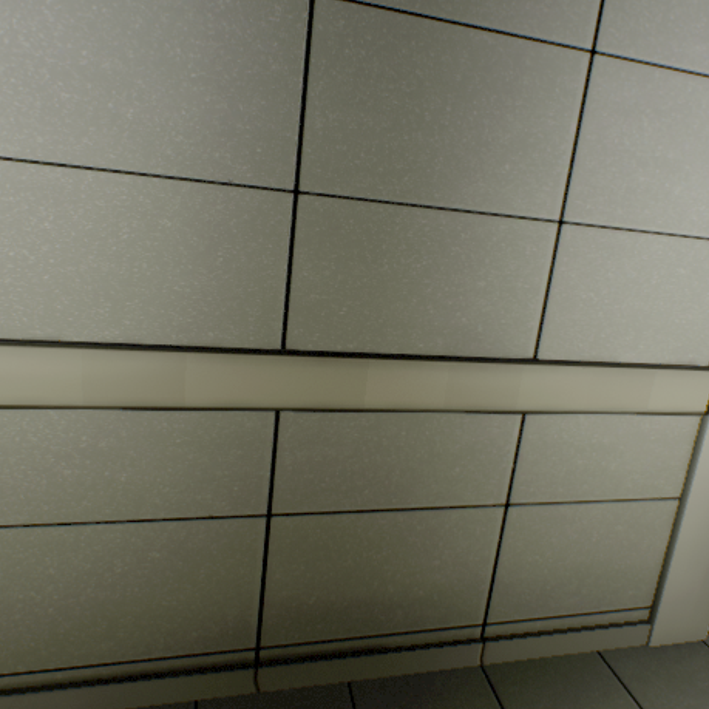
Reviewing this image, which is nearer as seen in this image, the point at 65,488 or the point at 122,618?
the point at 65,488

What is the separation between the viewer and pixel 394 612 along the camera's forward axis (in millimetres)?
1812

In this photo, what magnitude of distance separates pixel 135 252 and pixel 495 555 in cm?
155

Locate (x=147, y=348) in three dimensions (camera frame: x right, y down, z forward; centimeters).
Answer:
(-54, -2, 129)

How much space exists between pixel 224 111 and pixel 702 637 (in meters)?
2.69

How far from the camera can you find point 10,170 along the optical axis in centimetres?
114

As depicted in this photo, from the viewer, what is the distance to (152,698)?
5.51ft

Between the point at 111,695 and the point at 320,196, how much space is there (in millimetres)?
1642

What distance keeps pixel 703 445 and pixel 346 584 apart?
1383 mm

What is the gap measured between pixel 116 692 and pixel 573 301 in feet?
6.16

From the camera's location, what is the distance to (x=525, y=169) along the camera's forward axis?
141 cm

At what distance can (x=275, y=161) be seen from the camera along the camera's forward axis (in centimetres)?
126

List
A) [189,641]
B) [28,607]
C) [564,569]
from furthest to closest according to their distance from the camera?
[564,569]
[189,641]
[28,607]

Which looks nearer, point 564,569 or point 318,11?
point 318,11

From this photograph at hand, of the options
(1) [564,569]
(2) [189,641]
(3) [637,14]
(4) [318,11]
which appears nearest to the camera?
(4) [318,11]

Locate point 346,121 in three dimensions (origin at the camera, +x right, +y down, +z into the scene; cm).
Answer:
(-2, -63, 126)

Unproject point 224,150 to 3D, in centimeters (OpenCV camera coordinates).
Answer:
(-33, -53, 123)

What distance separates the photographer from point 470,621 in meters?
1.90

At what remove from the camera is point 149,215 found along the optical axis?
4.07 feet

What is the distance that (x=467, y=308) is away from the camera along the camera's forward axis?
1.51 meters

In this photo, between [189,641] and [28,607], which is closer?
[28,607]

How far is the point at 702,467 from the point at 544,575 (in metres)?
0.71

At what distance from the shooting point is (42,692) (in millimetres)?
1589
